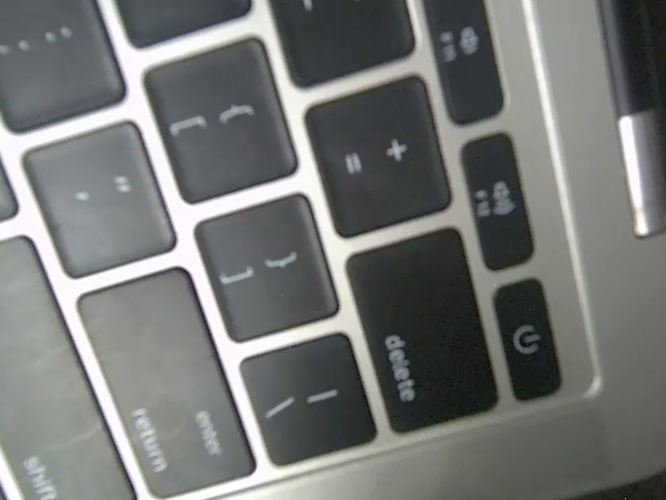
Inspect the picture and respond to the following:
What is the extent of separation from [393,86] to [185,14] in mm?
26

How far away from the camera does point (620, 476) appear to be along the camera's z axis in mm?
78

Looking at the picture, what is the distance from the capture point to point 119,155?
0.075 m

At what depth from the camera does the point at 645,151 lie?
69 millimetres

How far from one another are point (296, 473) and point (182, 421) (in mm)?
17

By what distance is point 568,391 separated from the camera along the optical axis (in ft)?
0.250

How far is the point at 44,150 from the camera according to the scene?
0.249 feet

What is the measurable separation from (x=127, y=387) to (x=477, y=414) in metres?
0.049

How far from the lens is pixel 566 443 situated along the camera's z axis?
0.078 m

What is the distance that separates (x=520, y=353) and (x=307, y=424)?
31mm

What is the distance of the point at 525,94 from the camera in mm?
70

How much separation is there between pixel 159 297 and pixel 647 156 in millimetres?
67

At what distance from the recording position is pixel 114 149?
7.5 cm

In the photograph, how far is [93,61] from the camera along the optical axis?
73mm

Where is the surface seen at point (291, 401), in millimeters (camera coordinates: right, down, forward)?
(-5, 20, 80)

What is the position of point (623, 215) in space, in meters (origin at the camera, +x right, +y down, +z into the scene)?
(0.039, -0.004, 0.071)

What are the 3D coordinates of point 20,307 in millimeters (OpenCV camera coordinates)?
(-41, 7, 81)
